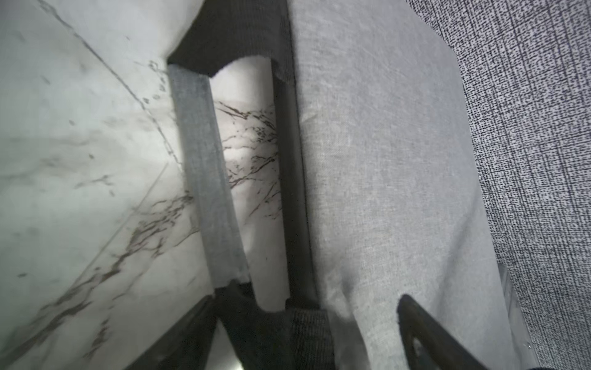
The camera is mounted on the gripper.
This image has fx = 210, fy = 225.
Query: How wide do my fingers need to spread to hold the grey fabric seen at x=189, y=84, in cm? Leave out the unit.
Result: 1.8
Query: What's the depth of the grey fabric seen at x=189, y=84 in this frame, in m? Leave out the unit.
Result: 0.099
